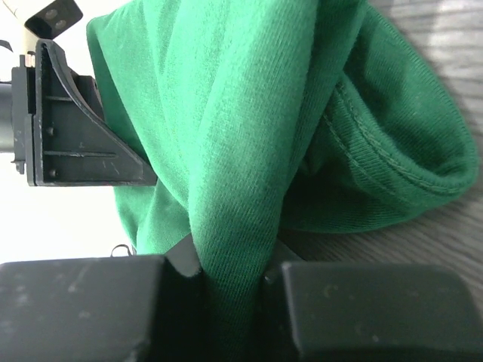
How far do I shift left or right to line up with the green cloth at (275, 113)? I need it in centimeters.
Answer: I'd say 1.2 cm to the right.
